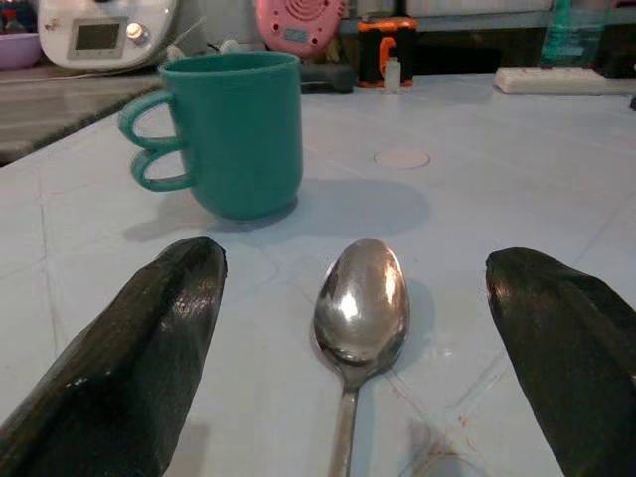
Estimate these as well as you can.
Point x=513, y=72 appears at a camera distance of 526mm.
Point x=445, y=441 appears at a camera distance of 134mm.
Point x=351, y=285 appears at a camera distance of 167mm.
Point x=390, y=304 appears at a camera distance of 160mm.
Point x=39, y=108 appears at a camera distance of 575mm.
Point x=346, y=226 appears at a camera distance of 254mm.
